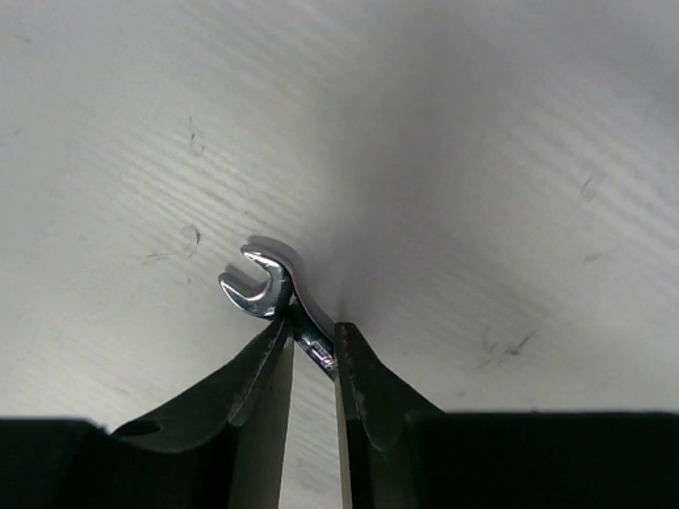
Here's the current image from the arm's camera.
Camera distance of the surface at x=405, y=166?
Answer:
12.5cm
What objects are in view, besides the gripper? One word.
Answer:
Wrench
Give me the depth of the small wrench at x=277, y=290.
Answer:
14.2cm
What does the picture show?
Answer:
A shiny metal wrench lies on a pale, scuffed surface between two dark gripper jaws.
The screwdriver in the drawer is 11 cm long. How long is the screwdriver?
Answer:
11 cm
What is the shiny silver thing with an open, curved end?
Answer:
It is a wrench.
